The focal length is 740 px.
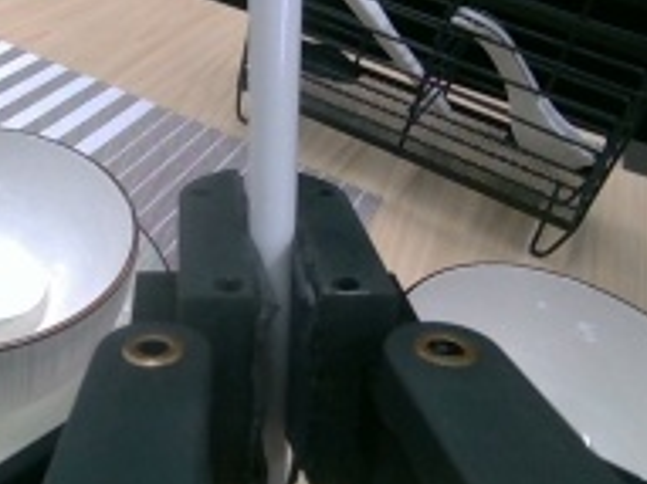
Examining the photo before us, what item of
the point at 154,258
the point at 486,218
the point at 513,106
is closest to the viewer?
the point at 154,258

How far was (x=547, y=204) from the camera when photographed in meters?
0.447

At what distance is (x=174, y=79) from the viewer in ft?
1.578

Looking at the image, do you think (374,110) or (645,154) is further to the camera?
(645,154)

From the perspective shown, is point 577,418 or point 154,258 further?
point 154,258

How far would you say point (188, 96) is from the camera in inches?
18.37

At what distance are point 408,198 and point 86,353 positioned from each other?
257 mm

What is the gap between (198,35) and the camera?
54.1 centimetres

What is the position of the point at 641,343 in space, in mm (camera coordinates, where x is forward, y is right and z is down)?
(251, 96, 31)

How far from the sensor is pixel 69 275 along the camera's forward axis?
264 millimetres

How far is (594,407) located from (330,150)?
0.244 m

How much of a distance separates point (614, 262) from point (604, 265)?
0.034 feet

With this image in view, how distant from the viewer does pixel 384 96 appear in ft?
1.566

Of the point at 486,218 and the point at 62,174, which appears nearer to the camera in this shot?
the point at 62,174

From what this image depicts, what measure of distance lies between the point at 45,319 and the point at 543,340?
6.72 inches

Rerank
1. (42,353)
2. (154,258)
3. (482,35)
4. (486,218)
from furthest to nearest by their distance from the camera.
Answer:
(486,218) > (482,35) > (154,258) > (42,353)

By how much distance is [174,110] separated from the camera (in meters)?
0.450

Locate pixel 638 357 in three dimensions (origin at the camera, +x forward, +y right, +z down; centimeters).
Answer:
(25.1, 9.5, 3.5)

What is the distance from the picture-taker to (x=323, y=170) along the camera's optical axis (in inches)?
17.26

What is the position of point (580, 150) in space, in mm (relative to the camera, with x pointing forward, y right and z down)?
(403, 128, -48)

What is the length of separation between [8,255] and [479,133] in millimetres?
297

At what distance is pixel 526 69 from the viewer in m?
0.377

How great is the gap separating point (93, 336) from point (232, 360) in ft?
0.507
